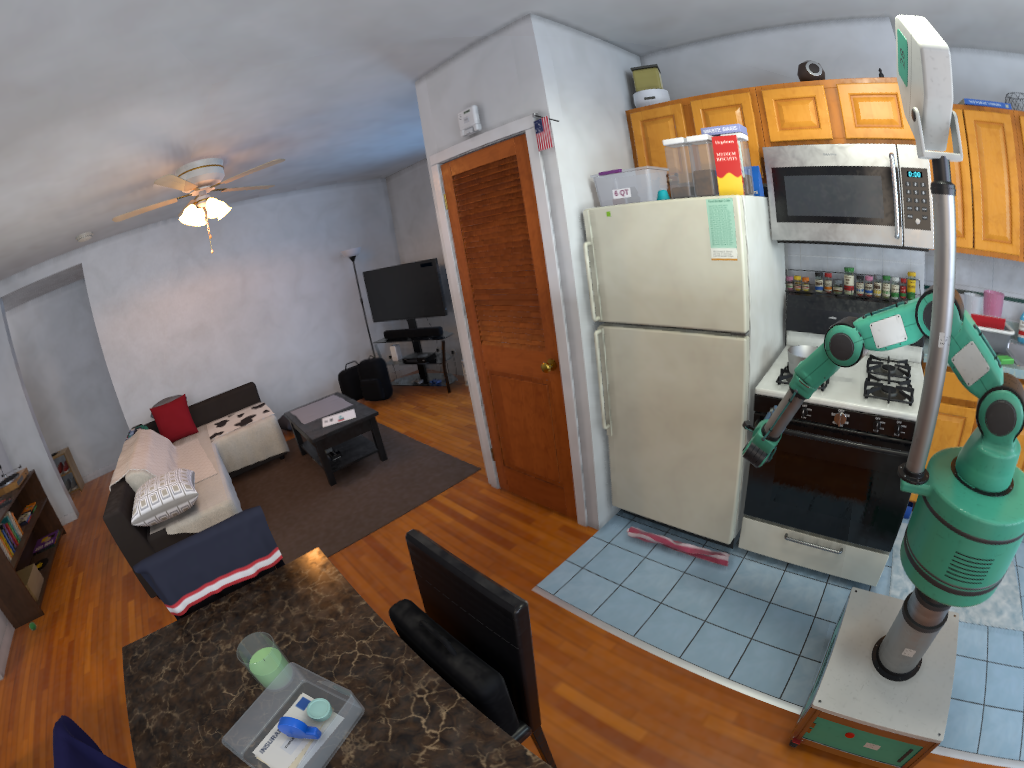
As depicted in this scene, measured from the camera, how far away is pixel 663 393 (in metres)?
1.862

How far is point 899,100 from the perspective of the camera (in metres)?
1.032

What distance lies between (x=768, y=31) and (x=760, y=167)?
85.9 centimetres

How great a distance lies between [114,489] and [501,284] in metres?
2.842

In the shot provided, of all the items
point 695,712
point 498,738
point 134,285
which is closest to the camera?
point 498,738

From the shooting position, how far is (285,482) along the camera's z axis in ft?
10.957

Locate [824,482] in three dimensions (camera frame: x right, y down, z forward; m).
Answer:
(1.279, 0.403, 1.472)

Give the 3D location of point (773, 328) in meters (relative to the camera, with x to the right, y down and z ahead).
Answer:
(1.231, -0.261, 1.828)

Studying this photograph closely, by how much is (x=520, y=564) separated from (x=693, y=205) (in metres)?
1.857

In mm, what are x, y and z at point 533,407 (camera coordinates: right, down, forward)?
(115, 126, 2370)

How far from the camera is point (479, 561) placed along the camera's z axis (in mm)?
2235

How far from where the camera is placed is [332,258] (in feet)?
15.839

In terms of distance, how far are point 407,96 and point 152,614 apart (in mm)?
3627

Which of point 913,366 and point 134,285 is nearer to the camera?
point 913,366

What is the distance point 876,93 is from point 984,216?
88.0 cm

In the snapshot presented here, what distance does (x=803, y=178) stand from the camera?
144.6 cm

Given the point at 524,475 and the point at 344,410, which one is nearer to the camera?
the point at 524,475

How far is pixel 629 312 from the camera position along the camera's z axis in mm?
1847

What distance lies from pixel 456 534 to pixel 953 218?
2598mm

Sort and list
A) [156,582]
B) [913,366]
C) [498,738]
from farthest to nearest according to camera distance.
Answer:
[913,366] → [156,582] → [498,738]

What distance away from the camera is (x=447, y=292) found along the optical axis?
4.978 metres

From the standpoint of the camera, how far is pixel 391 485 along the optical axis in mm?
3107

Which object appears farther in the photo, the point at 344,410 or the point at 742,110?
the point at 344,410
